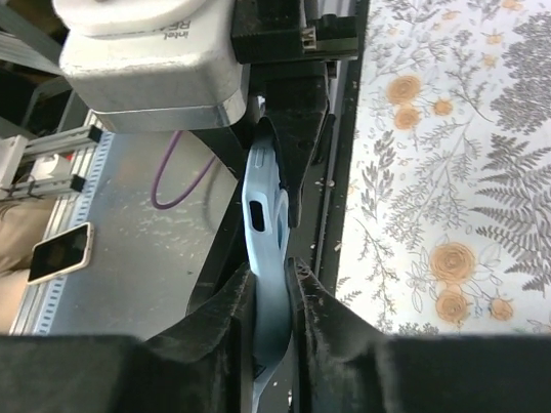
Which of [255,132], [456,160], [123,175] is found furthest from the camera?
[123,175]

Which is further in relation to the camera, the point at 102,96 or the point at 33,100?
the point at 33,100

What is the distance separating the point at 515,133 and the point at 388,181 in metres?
0.129

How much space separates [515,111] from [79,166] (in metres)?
0.743

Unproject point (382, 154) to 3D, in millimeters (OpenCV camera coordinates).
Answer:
(121, -59, 456)

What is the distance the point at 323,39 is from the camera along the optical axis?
0.144 meters

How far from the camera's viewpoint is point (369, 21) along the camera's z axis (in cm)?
54.4

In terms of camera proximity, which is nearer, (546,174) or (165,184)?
(546,174)

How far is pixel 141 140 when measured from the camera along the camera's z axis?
2.346ft

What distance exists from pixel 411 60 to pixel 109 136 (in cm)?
57.0

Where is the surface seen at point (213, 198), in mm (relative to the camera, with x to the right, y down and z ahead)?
(-87, -11, 567)

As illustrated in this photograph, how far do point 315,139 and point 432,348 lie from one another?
0.154 meters

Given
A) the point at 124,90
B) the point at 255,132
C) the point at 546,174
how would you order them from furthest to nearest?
1. the point at 546,174
2. the point at 255,132
3. the point at 124,90

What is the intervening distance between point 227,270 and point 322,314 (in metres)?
0.071

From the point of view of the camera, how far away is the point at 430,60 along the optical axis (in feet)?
1.542

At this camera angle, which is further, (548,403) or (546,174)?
(546,174)

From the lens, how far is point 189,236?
0.563 metres

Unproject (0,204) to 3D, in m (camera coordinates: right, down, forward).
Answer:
(-0.708, -0.005, 1.022)

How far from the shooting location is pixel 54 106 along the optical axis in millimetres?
2404

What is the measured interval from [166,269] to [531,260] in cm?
43.6

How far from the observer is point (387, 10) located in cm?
53.3

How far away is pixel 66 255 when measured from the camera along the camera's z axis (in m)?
0.686

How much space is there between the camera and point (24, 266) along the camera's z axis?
950mm
